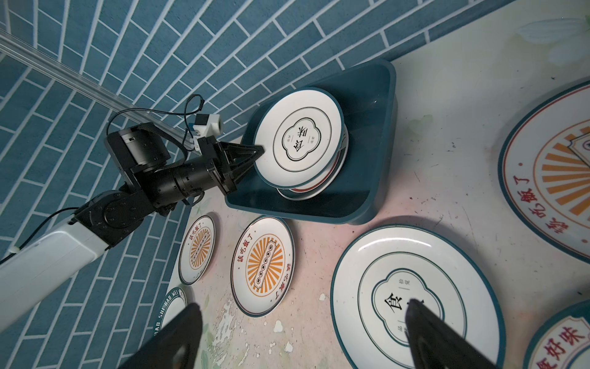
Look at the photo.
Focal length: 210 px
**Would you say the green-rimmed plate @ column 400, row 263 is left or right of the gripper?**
Right.

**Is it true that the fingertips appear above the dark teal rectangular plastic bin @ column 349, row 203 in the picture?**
No.

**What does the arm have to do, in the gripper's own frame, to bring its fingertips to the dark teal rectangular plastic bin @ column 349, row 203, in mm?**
86 millimetres right, 83 millimetres down, 240 millimetres forward.

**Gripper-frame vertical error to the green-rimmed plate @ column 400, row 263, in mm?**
113 millimetres down.

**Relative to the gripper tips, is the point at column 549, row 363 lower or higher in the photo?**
Lower.

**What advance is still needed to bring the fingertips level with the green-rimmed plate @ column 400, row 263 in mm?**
~143 millimetres.

